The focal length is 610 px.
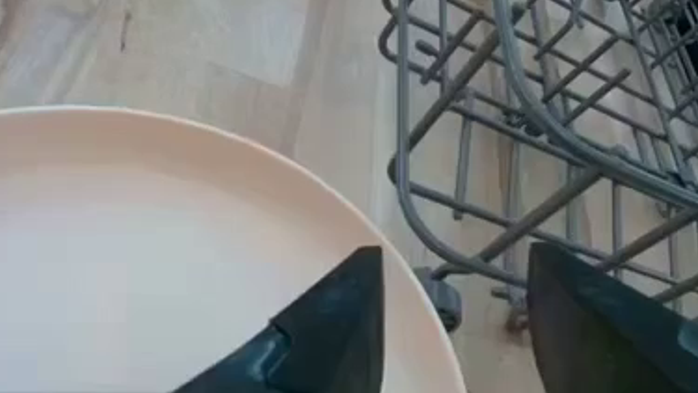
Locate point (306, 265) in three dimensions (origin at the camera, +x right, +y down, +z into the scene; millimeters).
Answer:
(-14, 23, 209)

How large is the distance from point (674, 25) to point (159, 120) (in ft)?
1.586

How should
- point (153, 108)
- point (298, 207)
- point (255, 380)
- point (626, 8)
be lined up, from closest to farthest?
1. point (255, 380)
2. point (298, 207)
3. point (153, 108)
4. point (626, 8)

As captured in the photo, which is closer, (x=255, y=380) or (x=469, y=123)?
(x=255, y=380)

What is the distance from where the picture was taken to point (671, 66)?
0.468 meters

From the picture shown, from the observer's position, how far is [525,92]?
0.487ft

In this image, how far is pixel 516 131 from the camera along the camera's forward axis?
1.111 feet

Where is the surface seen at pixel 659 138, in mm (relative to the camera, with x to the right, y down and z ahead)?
(212, -39, 397)

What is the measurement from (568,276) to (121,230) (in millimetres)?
158

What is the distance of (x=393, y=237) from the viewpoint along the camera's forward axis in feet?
0.889

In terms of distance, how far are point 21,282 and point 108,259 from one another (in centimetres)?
2.5

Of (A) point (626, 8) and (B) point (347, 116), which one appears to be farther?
(A) point (626, 8)

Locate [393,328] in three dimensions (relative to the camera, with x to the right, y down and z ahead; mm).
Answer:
(15, 42, 194)

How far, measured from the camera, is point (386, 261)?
0.651 ft

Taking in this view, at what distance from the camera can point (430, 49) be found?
350 mm

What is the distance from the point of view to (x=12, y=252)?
0.627 feet

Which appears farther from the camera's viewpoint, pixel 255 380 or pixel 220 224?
pixel 220 224

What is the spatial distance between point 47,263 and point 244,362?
153 mm

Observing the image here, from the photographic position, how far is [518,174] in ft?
1.062

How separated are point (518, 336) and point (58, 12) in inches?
9.73

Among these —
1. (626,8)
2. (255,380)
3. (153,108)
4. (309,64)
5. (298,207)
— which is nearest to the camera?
(255,380)

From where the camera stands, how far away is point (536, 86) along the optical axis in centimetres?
37.8

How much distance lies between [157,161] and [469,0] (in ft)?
0.903
